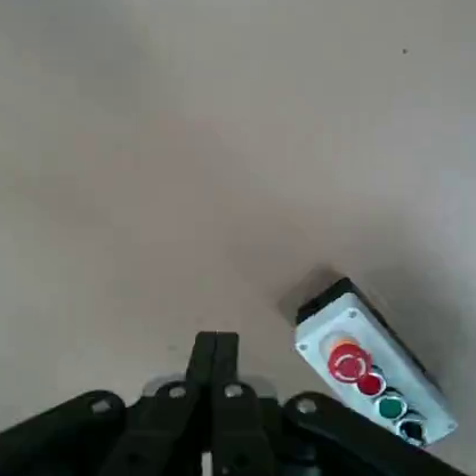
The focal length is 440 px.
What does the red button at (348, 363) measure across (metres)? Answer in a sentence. The red button at (348, 363) is approximately 0.035 m in width.
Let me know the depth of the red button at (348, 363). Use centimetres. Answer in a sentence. From the viewpoint of this photo, the red button at (348, 363) is 39.0 cm away.
